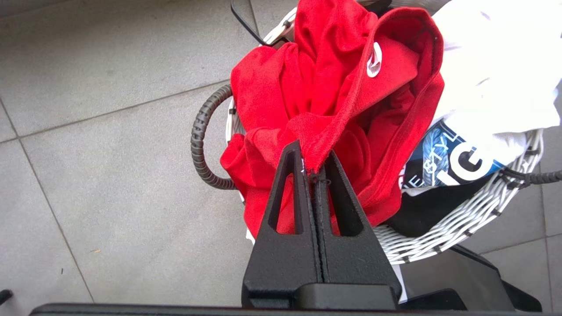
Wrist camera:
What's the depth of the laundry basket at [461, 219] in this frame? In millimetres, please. 396 millimetres, roughly.
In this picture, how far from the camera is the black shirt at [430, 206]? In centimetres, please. Close to 39.7 centimetres.
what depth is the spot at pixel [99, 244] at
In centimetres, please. Somewhere near 73.9 centimetres.
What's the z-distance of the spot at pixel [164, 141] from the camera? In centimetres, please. It's roughly 68.6 centimetres from the lens.
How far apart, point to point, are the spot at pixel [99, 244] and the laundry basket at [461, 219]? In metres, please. It comes to 0.817 metres.
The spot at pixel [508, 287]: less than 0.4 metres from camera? Nope.
